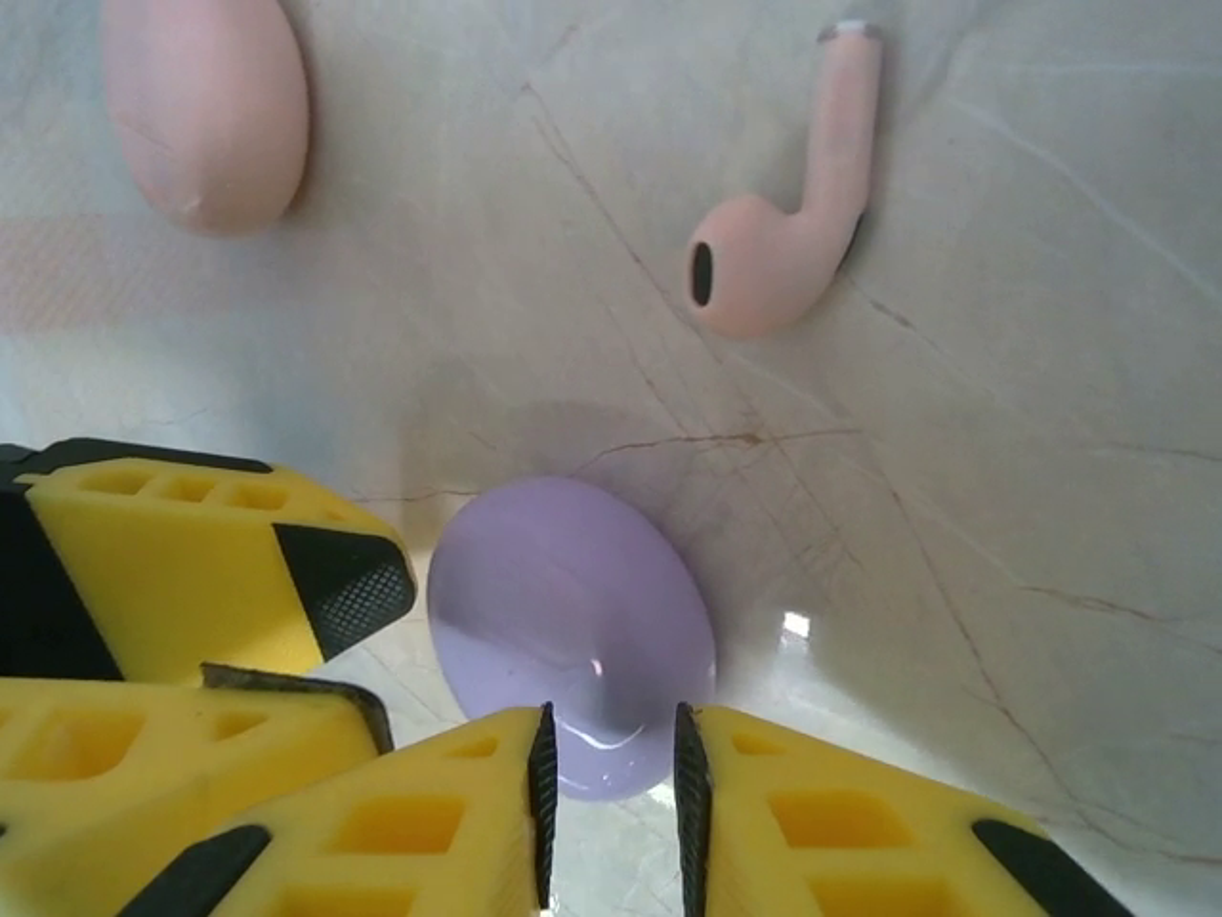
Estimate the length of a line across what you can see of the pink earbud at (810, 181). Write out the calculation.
True span ≈ 2.9 cm
Opposite edges: (716, 329), (879, 75)
Span in the image = sqrt((879 - 716)^2 + (329 - 75)^2) = 302 px
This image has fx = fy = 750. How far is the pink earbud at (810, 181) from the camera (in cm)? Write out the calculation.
Distance = focal length * true span / span in the image = 750 * 2.9 / 302 = 7.2 cm
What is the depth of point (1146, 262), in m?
0.066
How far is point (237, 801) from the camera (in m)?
0.081
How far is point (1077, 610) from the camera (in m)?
0.077
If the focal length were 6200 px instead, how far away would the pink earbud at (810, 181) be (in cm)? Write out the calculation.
Distance = focal length * true span / span in the image = 6200 * 2.9 / 302 = 59.5 cm
